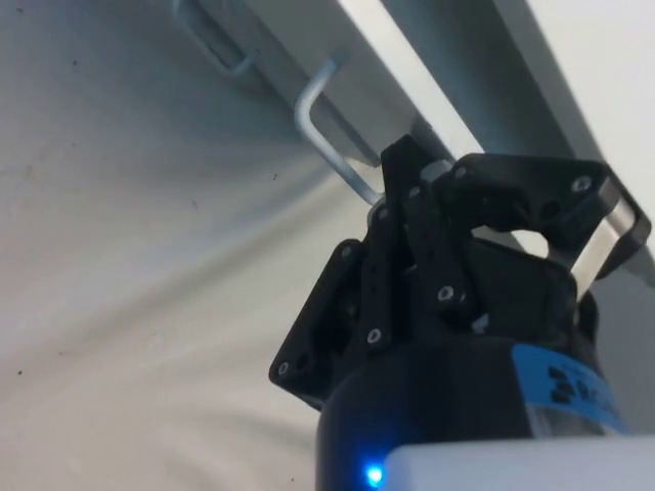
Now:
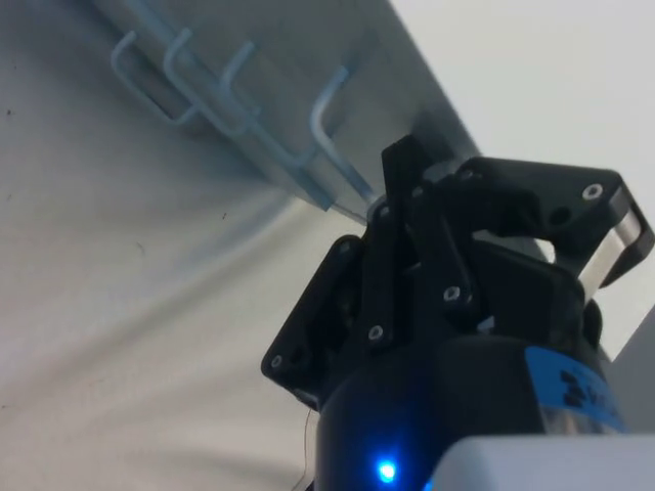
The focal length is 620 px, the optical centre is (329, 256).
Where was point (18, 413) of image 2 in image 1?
[75, 361]
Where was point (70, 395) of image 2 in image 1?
[124, 346]
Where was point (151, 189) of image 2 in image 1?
[206, 146]
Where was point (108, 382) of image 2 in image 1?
[161, 336]
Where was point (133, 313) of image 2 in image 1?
[186, 269]
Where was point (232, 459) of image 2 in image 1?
[278, 425]
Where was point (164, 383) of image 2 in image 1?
[213, 341]
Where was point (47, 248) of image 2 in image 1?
[107, 198]
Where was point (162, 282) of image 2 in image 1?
[214, 240]
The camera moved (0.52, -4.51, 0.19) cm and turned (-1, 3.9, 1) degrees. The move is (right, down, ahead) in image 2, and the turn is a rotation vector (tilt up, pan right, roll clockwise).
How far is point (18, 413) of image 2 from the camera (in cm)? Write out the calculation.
In image 1: (75, 361)
Lens distortion: small
With the camera's turn undone = (75, 361) rotated by (1, -3.9, -1) degrees = (27, 358)
Shift in y = 358 - 413 = -55 px
Pixels from centre = 358 - 256 = 102 px
Depth = (focal length · move down - pixels from centre · move ahead) / shift = (620 · (-4.51) - 102 · 0.19) / (-55) = (-2796.2 - 19.38) / (-55) = -2815.58 / (-55) = 51.2 cm
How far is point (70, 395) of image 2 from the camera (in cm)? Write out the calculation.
In image 1: (124, 346)
Lens distortion: small
With the camera's turn undone = (124, 346) rotated by (1, -3.9, -1) degrees = (78, 341)
Shift in y = 341 - 395 = -54 px
Pixels from centre = 341 - 256 = 85 px
Depth = (focal length · move down - pixels from centre · move ahead) / shift = (620 · (-4.51) - 85 · 0.19) / (-54) = (-2796.2 - 16.15) / (-54) = -2812.35 / (-54) = 52.1 cm
